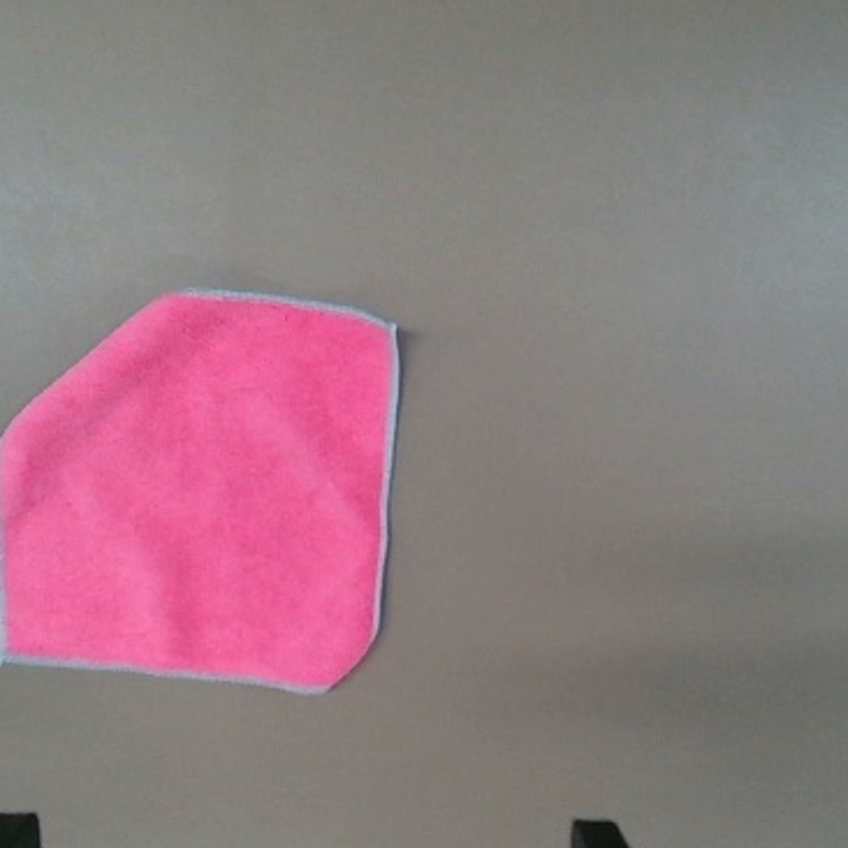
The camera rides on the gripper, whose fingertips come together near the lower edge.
| sideways move to the towel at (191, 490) | Left 9.5 centimeters |
| end effector advance needed to reach the towel | 38.1 centimeters |
